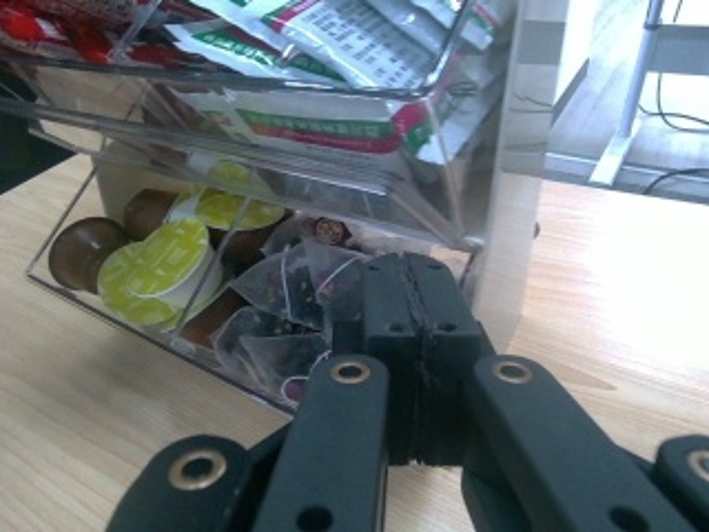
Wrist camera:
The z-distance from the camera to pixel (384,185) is 17.3 cm.
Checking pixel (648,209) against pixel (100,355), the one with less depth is pixel (100,355).
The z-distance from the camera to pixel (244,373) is 25.5 cm.
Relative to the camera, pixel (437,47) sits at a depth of 16.0 cm.
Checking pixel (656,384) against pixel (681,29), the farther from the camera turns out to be pixel (681,29).
